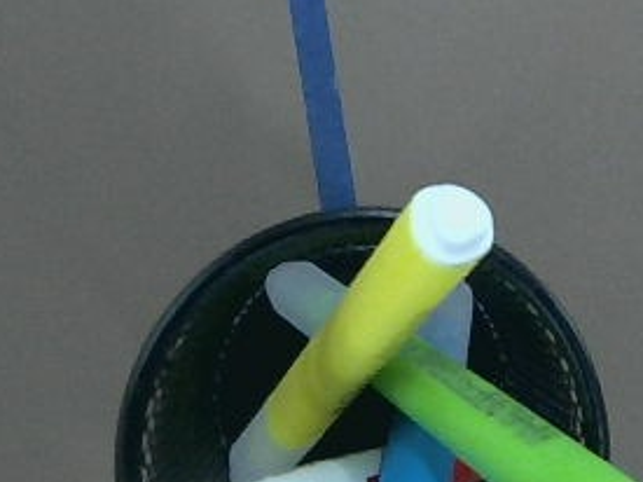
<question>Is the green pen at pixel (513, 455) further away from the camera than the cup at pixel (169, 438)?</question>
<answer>nope</answer>
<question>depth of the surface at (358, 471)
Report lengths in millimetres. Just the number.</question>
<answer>239</answer>
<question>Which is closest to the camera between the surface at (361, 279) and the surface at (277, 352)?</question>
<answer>surface at (361, 279)</answer>
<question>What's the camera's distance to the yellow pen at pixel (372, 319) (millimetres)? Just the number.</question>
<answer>210</answer>
